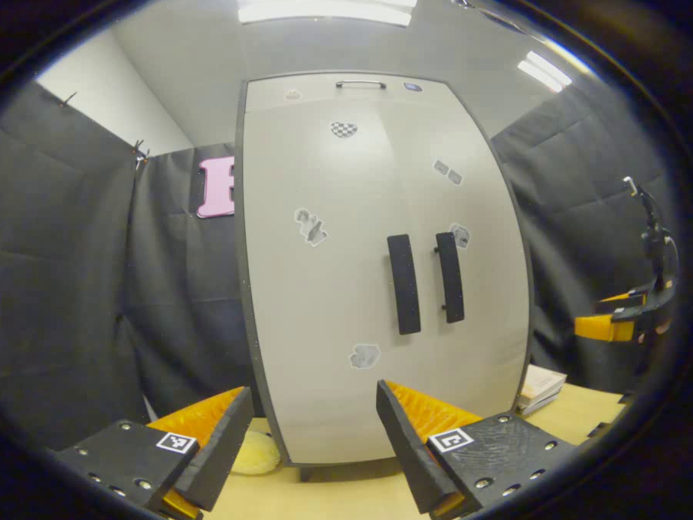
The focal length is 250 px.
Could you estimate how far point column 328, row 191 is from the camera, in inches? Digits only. 15.1
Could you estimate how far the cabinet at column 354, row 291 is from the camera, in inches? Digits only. 14.4
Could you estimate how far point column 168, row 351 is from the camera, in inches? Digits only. 27.5
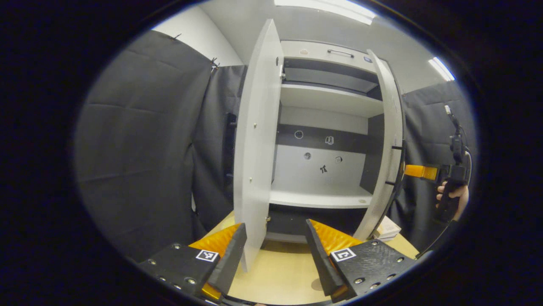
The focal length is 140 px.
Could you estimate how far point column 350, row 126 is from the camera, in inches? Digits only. 26.4
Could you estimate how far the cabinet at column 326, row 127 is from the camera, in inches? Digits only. 27.5
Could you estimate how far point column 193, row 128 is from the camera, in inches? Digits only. 38.0
